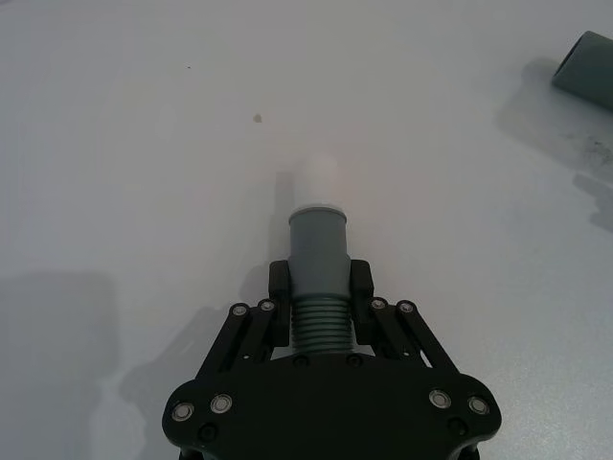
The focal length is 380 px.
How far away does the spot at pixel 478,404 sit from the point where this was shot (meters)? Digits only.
0.099
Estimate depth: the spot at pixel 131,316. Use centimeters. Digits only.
16.0
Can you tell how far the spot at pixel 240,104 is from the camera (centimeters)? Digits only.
20.5
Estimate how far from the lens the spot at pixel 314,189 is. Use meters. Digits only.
0.176
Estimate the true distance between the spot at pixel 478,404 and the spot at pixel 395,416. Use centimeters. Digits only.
2.4
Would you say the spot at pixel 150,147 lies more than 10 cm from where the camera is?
yes
